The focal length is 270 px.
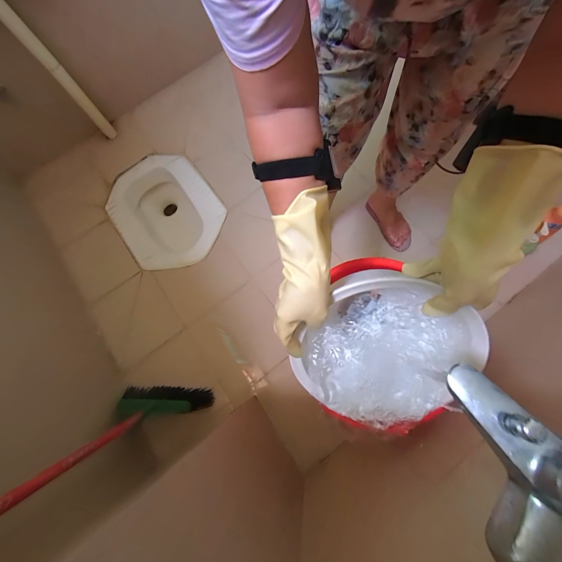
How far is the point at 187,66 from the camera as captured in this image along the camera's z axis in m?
1.632

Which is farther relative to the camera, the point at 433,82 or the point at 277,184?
the point at 433,82

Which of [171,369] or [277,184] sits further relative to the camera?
[171,369]

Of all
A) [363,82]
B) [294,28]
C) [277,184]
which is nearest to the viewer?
[294,28]

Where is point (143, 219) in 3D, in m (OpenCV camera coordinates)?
(-0.635, -0.282, 1.217)

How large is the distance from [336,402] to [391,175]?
63.5cm

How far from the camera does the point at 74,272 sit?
119.9cm

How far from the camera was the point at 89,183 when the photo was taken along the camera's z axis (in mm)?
1163

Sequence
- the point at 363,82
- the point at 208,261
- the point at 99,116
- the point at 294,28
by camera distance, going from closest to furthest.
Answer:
the point at 294,28, the point at 363,82, the point at 208,261, the point at 99,116

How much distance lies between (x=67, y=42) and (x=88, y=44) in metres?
0.124

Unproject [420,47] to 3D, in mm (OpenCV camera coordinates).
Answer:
(234, -392, 437)

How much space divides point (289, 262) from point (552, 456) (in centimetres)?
30.0

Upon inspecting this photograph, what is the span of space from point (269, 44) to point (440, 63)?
432mm

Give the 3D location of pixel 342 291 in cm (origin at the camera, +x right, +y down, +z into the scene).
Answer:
(8.5, 1.5, 37.4)

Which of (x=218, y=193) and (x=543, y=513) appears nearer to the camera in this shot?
(x=543, y=513)

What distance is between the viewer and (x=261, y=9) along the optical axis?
0.636 feet

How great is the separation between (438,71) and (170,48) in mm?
1698

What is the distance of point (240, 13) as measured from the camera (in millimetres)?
197

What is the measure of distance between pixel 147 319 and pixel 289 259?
0.835 metres

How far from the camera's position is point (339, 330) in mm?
488

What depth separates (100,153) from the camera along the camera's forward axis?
124.5 centimetres

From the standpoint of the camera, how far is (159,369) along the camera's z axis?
0.918 metres

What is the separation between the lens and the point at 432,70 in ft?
1.571
